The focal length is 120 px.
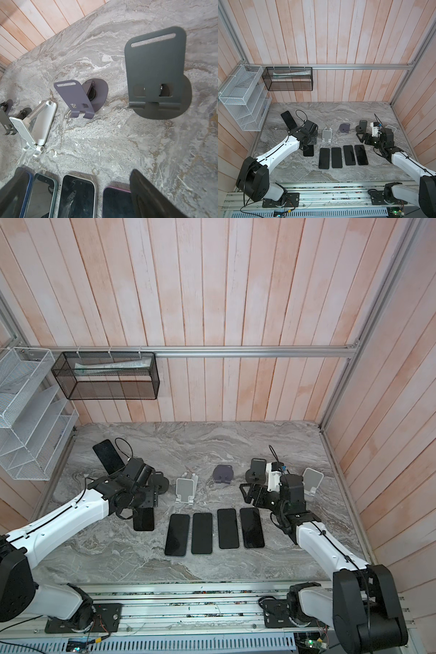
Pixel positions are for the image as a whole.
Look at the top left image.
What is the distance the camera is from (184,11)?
0.267m

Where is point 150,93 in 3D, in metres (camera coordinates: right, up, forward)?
(0.050, 0.019, 0.173)

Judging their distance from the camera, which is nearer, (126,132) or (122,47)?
(126,132)

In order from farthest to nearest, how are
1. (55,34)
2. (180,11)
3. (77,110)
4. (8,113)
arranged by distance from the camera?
(55,34) > (8,113) > (180,11) > (77,110)

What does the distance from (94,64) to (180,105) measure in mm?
212

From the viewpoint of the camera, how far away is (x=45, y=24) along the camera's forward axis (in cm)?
43.7

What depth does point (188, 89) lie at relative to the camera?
0.213m

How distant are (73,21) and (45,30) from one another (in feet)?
0.425

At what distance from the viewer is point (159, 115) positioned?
0.700ft

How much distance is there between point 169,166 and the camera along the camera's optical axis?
7.32 inches

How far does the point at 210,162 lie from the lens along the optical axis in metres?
0.176

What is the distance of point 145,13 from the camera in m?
0.304

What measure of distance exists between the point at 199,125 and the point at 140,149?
0.255 feet

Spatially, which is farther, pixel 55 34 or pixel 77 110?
pixel 55 34

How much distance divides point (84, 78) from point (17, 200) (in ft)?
0.920

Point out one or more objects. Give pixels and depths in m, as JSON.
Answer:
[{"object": "purple stand", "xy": [73, 97], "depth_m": 0.221}]

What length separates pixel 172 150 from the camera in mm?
192

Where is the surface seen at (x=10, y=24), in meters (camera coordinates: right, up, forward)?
(-0.413, 0.339, 0.427)
